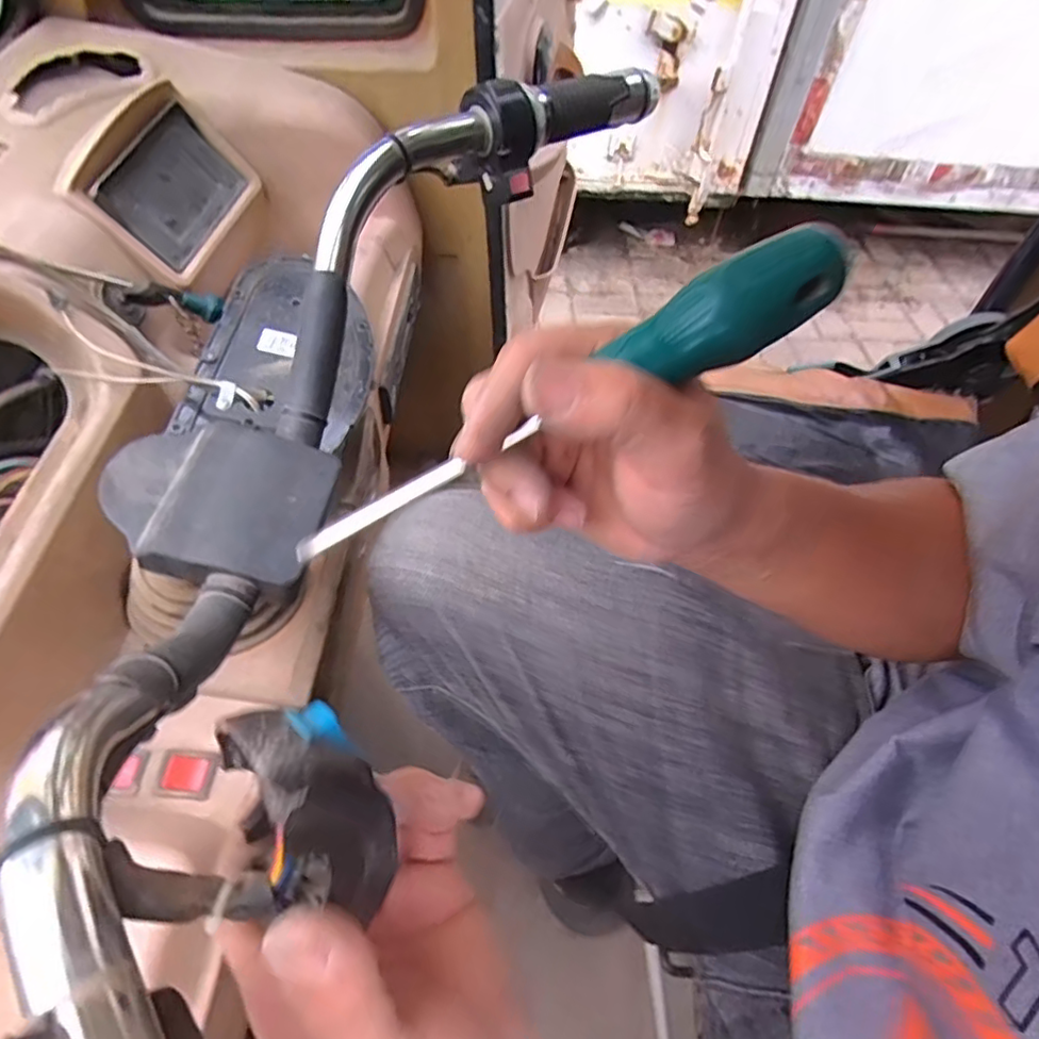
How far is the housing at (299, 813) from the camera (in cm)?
16.9
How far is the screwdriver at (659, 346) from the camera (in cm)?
20.4
